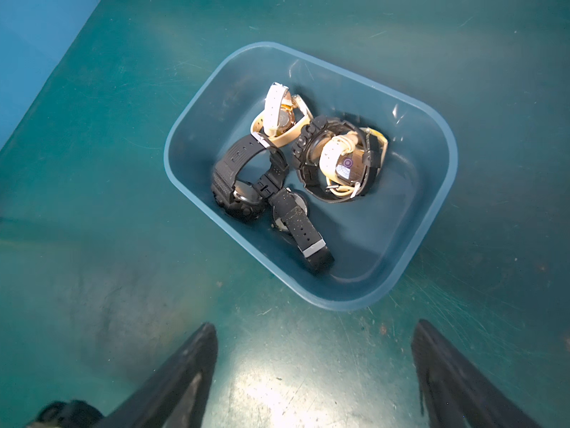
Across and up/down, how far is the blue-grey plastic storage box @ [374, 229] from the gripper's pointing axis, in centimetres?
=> It's 5.9 centimetres right and 3.6 centimetres down in the gripper's frame.
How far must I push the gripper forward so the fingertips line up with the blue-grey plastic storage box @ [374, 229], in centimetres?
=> Approximately 13.9 centimetres.
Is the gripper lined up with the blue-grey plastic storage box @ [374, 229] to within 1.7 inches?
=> No.
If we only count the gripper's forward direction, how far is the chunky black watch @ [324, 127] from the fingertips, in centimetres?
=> Roughly 16.5 centimetres ahead of the tips.
